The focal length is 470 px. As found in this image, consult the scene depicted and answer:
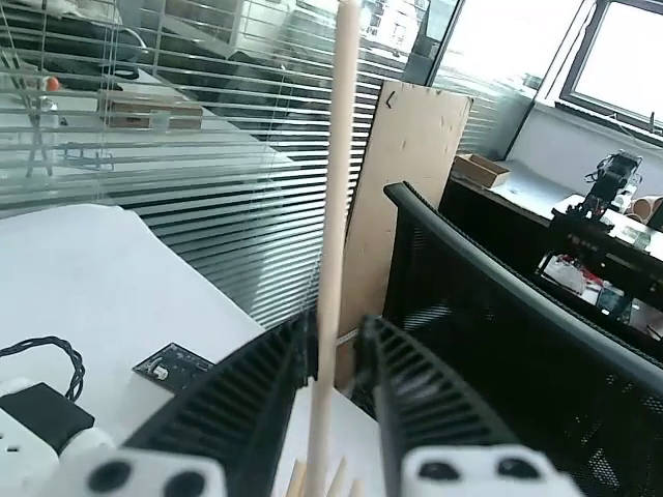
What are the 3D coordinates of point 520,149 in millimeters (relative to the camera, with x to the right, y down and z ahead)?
(628, -299, 1525)

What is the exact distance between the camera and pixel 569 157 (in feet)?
4.846

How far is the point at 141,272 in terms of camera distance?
1.829 feet

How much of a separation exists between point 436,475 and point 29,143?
0.639 m

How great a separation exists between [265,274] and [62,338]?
0.570 meters

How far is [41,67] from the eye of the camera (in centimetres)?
54.0

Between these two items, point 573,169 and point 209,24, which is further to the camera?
point 573,169

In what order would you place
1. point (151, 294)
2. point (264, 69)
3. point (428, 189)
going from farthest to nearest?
point (428, 189) > point (264, 69) > point (151, 294)

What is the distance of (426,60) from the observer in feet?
3.208

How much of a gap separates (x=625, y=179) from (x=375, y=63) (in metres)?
0.503

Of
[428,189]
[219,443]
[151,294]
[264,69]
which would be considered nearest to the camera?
[219,443]

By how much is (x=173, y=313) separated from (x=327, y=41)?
53.6cm

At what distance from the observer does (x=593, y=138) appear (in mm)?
1444

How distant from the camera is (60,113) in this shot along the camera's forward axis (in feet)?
1.895

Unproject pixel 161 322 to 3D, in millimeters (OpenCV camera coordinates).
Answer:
(-174, 85, 499)

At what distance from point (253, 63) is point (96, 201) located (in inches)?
12.21

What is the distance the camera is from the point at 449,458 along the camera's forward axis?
77 mm

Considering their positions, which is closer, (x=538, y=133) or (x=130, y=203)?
(x=130, y=203)

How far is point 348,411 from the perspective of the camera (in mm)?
472

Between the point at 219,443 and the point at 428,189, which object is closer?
the point at 219,443

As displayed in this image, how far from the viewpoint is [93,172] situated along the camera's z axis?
641mm

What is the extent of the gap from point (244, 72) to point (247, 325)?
410 millimetres

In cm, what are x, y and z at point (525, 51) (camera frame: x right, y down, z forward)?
(52.4, -50.1, 123.9)
